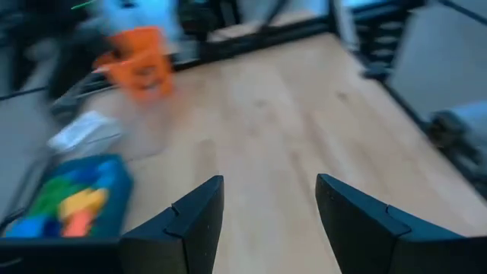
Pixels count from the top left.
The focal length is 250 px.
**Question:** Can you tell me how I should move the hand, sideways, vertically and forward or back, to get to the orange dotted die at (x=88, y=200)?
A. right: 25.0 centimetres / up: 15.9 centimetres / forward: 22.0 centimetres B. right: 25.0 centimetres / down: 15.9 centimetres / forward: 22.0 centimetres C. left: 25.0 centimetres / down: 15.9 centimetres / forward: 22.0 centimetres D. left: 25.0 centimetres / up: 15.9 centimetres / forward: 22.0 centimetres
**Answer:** C

